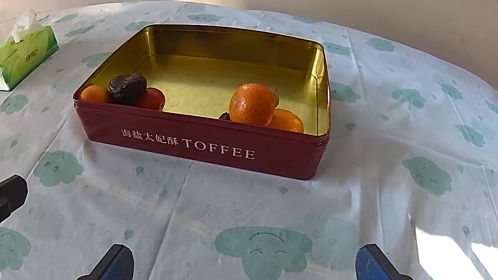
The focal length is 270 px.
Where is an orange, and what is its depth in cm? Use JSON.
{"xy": [252, 102], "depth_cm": 20.6}
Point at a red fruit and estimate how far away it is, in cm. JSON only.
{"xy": [153, 98], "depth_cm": 25.0}
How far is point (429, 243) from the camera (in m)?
0.193
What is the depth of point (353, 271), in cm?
17.8
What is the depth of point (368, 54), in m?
0.397
